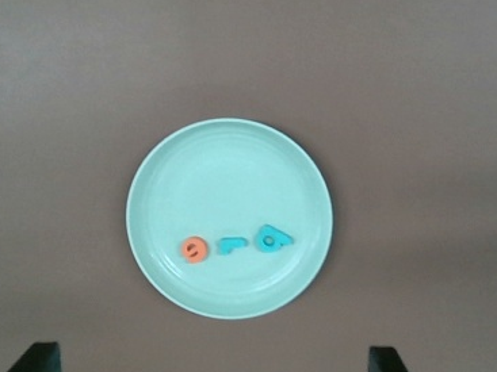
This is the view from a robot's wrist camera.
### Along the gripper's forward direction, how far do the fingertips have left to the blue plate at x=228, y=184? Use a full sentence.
Moving straight along its axis, the tool tip reaches the level of the blue plate after 14.0 in.

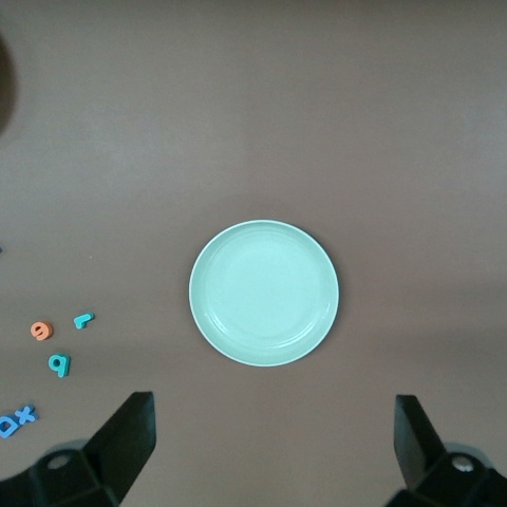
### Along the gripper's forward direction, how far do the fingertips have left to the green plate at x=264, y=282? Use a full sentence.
Moving straight along its axis, the tool tip reaches the level of the green plate after 15.5 in.

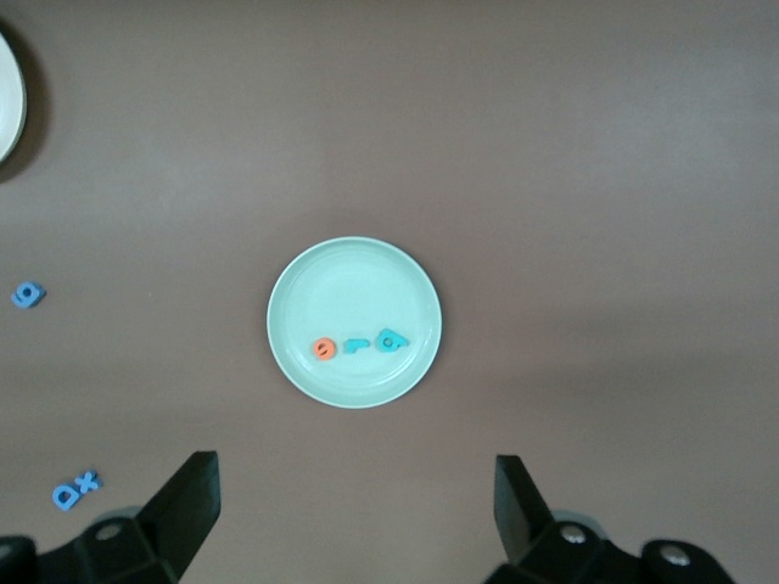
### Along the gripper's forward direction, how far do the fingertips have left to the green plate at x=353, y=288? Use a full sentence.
Moving straight along its axis, the tool tip reaches the level of the green plate after 15.3 in.

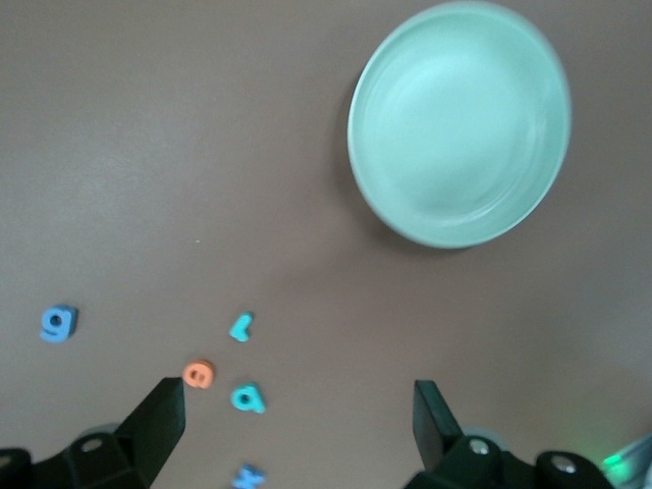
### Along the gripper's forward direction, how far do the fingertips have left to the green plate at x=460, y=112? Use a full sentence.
Moving straight along its axis, the tool tip reaches the level of the green plate after 8.1 in.

